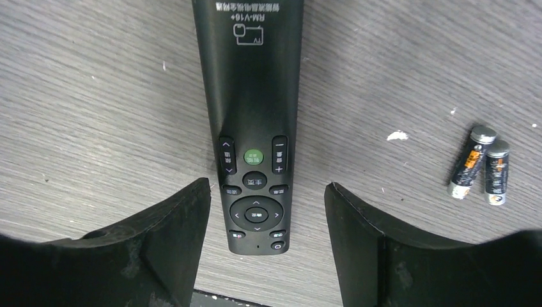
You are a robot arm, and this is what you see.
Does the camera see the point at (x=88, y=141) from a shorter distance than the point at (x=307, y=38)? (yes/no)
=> no
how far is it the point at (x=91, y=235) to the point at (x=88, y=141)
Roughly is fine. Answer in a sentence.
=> The distance is about 9 cm.
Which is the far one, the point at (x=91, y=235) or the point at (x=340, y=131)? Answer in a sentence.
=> The point at (x=340, y=131) lies farther out.
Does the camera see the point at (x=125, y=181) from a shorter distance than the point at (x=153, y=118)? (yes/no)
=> no
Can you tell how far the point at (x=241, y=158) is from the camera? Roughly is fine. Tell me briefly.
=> Close to 13 cm.
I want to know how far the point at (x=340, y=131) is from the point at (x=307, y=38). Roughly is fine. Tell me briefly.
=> Around 5 cm, point to point.
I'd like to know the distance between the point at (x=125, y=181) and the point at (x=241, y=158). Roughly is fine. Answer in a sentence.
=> My estimate is 8 cm.
